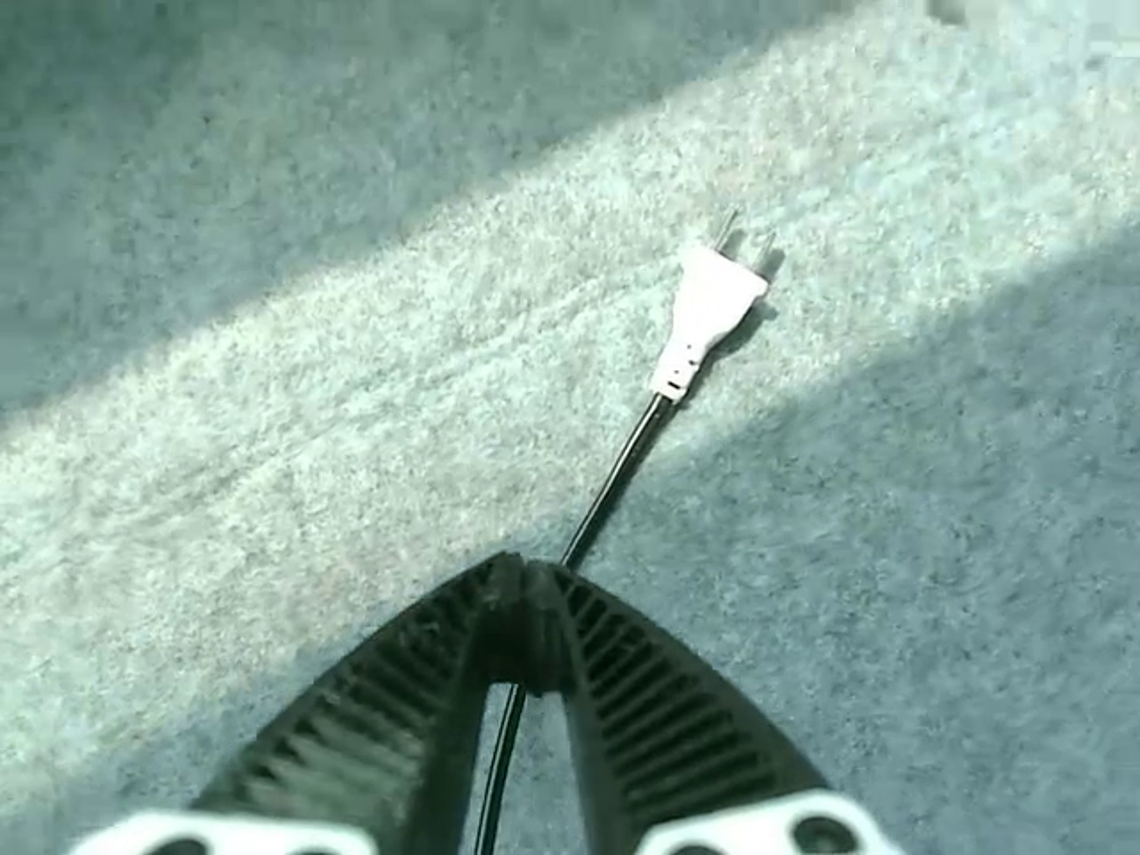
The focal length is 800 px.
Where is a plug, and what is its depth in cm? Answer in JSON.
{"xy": [718, 293], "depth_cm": 21.8}
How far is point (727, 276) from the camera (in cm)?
21.7
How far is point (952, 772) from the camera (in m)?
0.22
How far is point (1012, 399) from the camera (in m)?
0.23
